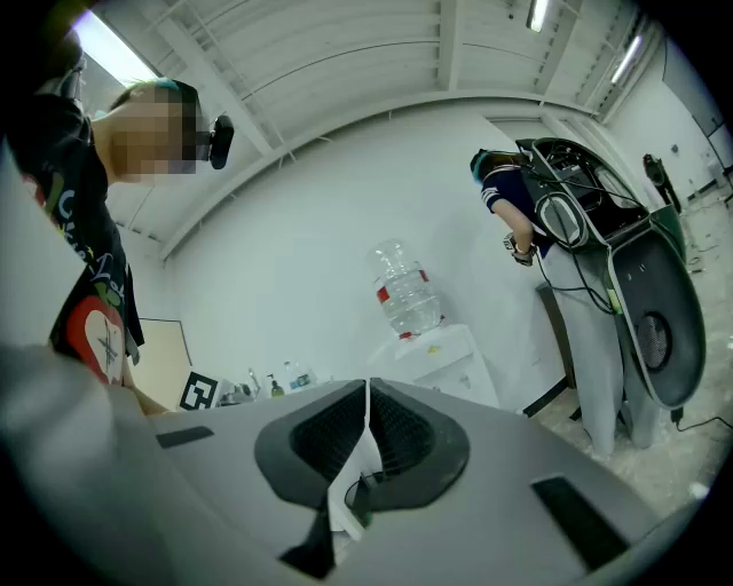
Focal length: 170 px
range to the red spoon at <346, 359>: no red spoon in view
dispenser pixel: <446, 356>
